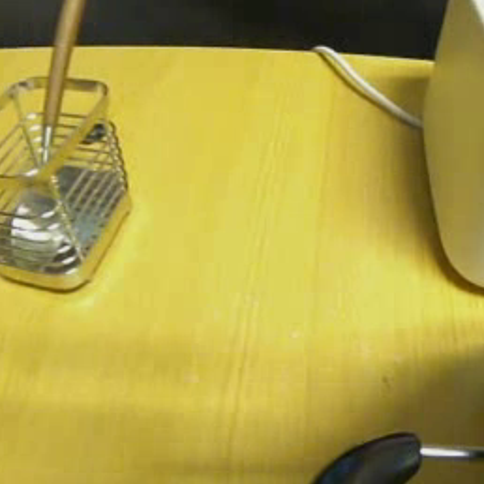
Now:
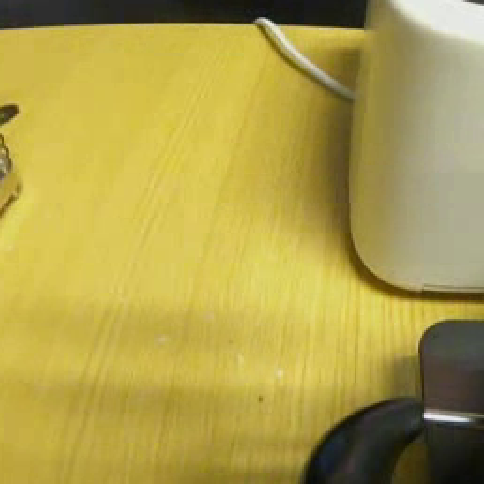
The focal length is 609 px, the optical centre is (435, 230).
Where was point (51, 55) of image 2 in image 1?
[130, 74]
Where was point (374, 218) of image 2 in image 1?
[468, 235]
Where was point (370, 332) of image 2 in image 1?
[470, 327]
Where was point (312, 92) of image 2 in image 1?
[381, 119]
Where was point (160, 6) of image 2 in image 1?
[215, 28]
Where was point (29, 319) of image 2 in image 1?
[166, 321]
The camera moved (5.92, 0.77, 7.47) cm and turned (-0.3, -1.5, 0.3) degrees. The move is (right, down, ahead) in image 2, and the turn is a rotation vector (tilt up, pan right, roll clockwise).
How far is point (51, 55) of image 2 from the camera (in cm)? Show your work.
In image 1: (130, 74)
Lens distortion: too large to triangulate
Depth ≈ 44.2 cm
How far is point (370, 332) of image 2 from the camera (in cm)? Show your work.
In image 1: (470, 327)
Lens distortion: too large to triangulate
Depth ≈ 29.2 cm
